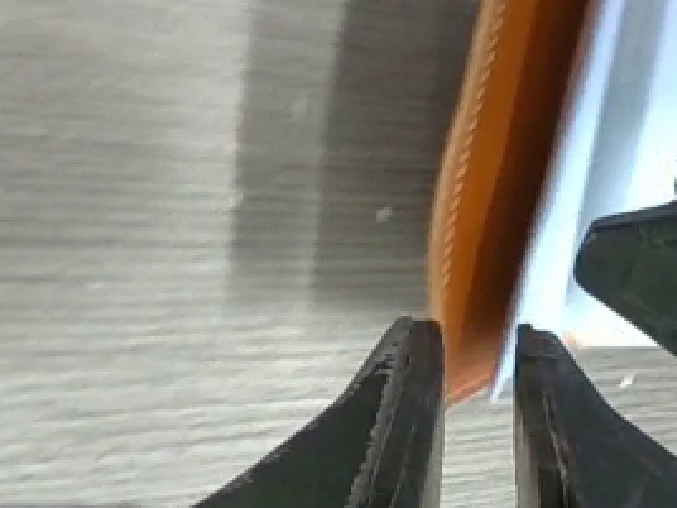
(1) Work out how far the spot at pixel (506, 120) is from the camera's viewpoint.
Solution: Estimated at 0.220 metres.
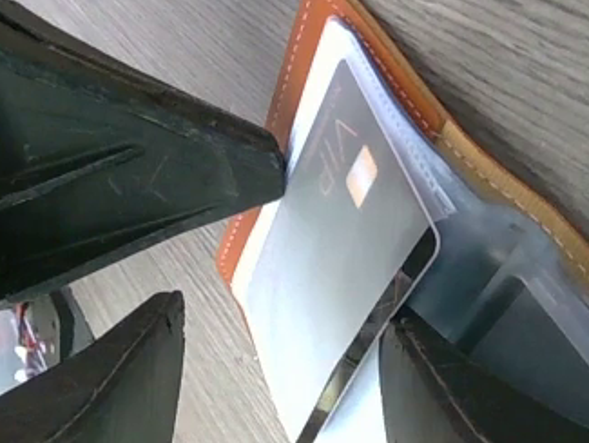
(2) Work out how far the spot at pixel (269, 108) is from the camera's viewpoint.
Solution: Estimated at 0.196 metres.
